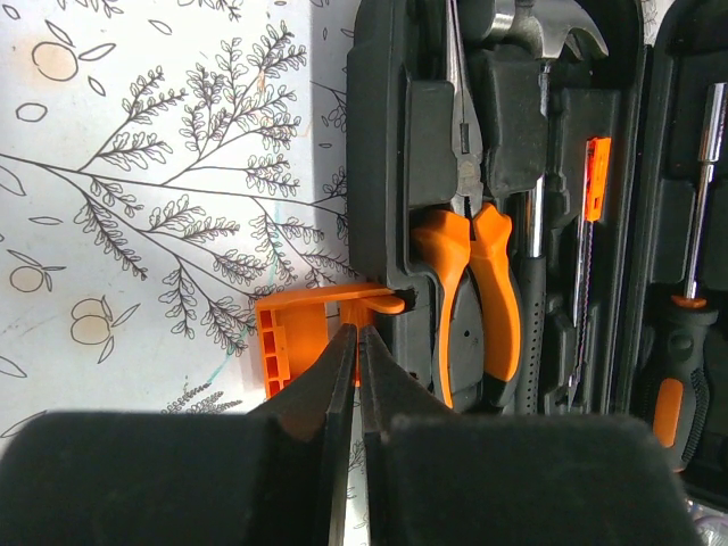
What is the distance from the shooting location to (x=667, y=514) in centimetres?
3.0

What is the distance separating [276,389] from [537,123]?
14.4 cm

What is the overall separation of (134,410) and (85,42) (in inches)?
4.01

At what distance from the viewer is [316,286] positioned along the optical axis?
16.1 cm

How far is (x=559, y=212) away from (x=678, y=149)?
71 millimetres

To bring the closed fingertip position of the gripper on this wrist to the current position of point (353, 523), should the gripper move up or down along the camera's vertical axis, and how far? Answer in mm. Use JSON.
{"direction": "down", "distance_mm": 90}

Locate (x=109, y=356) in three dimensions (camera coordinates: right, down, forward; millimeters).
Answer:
(-74, 22, 126)

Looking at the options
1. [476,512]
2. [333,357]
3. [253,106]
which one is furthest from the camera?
[253,106]

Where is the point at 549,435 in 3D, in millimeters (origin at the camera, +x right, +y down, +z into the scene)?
(14, 12, 33)

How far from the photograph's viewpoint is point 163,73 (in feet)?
0.394

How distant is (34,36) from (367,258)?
0.104 metres

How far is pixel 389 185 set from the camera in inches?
5.34

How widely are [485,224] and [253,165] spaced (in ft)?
0.291

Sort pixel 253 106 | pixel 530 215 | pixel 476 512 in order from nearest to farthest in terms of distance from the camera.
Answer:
1. pixel 476 512
2. pixel 253 106
3. pixel 530 215

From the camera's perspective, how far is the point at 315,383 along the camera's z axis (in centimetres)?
9.4

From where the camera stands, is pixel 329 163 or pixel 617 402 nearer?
pixel 329 163

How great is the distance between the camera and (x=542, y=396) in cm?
21.4

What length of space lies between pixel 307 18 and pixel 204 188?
0.209ft

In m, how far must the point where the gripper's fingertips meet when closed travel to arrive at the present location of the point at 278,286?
0.031

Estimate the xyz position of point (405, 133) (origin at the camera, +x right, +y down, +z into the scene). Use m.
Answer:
(0.012, -0.044, 0.134)

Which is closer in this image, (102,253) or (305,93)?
(102,253)

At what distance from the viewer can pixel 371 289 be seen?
15.0 cm

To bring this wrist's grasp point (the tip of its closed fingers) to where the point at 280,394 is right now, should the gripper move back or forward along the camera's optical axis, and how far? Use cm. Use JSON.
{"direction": "back", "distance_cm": 6.0}

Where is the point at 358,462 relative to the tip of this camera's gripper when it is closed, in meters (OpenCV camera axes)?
(0.000, 0.060, 0.040)

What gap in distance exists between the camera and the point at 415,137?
139 millimetres

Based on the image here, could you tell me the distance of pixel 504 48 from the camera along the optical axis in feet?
0.533

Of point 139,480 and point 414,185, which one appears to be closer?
point 139,480
